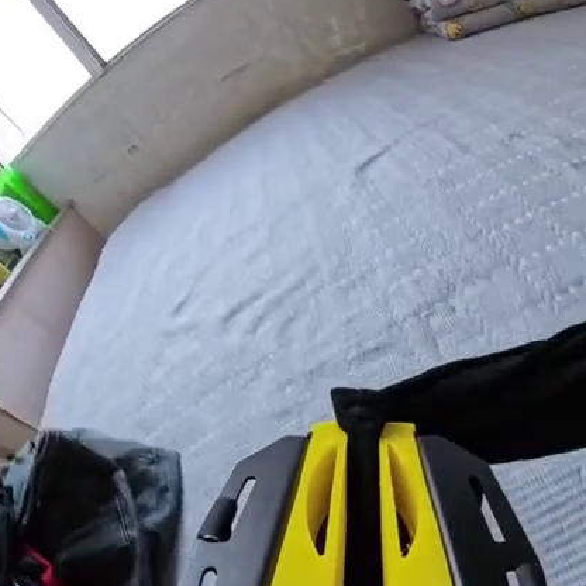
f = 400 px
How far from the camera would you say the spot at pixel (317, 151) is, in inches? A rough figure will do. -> The camera is 40 in from the spot at pixel (317, 151).
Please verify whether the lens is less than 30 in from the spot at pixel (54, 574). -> yes
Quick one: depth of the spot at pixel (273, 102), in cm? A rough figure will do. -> Close to 174 cm.
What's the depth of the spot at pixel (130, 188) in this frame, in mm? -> The spot at pixel (130, 188) sits about 1887 mm away.
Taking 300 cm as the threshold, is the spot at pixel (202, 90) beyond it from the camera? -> no
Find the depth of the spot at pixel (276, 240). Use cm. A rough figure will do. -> Its depth is about 76 cm.
